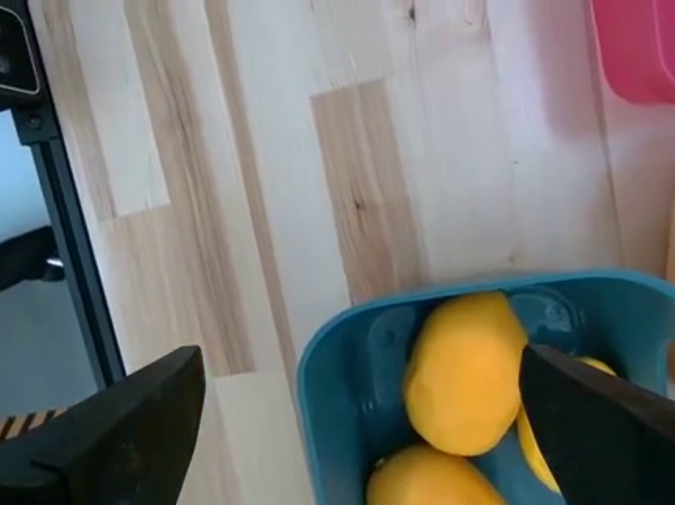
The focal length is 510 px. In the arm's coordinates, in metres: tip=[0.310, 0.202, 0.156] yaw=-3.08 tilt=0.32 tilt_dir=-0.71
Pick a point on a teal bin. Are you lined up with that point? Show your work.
Teal bin: at (607, 314)
Going straight down, the gripper lands at: (398, 304)
Offset right in the image ~ 0.087 m
Offset up in the image ~ -0.009 m
Image right, in the arm's axes = (cos(yaw), sin(yaw)) = (cos(-3.08), sin(-3.08)) = (-0.998, -0.062)
Image up, in the arm's axes = (-sin(yaw), cos(yaw)) = (0.062, -0.998)
Move = offset right * image right + offset up * image up = 0.087 * (-0.998, -0.062) + (-0.009) * (0.062, -0.998) = (-0.087, 0.004) m
New position = tip + move = (0.310, 0.202) + (-0.087, 0.004) = (0.223, 0.206) m
Length of the move = sqrt((-0.087)**2 + 0.004**2) = 0.087 m
Lined up (within 0.02 m)? 0.087 >= 0.02, so no
